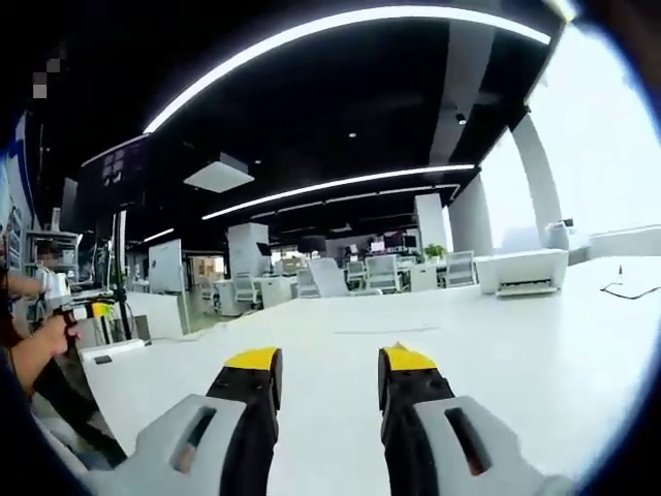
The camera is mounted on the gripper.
Of point (433, 149) and point (198, 364), which lies nearer to the camera?
(A) point (433, 149) (B) point (198, 364)

B

Which is closest to the camera between point (516, 264) and point (164, 345)?
(A) point (164, 345) (B) point (516, 264)

A

How far away from the viewer does point (312, 198) sit?
(A) 5.15 m (B) 20.65 m (C) 10.31 m

A

Looking at this photo, what's the depth of point (368, 271)?
(A) 6.04 m (B) 3.20 m

B

